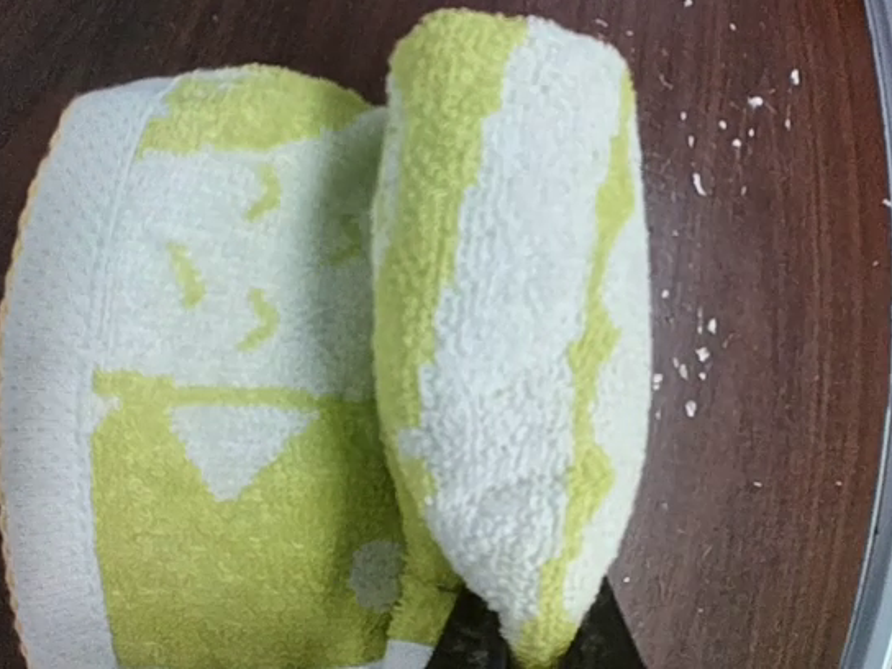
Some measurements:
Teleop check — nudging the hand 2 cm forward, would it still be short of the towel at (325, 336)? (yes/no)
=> no
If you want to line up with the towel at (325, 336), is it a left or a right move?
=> left
